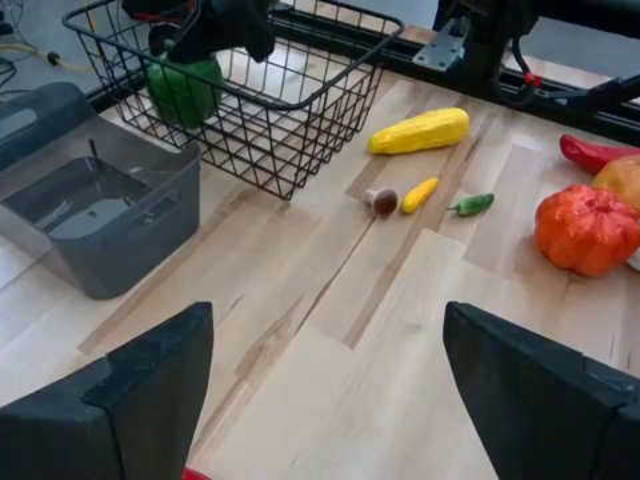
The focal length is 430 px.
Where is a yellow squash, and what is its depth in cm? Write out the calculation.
Pixel: (438, 128)
Edge pixels: (369, 139), (468, 123)
Size in pixels = √((468 - 369)² + (139 - 123)²) = 100 px
Actual size ≈ 11.6 cm
Depth = focal length · actual size / size in pixels = 430 · 11.6 / 100 = 49.9 cm
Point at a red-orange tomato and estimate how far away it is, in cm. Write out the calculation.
Pixel: (588, 235)
Edge pixels: (588, 187), (588, 275)
Size in pixels = 275 - 187 = 88 px
Actual size ≈ 7.7 cm
Depth = focal length · actual size / size in pixels = 430 · 7.7 / 88 = 37.6 cm
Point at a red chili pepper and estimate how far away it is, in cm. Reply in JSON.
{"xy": [591, 155], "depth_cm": 46.8}
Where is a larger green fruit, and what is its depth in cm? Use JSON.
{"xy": [186, 99], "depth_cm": 44.5}
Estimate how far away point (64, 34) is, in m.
2.550
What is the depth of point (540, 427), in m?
0.071
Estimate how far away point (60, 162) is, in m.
0.453
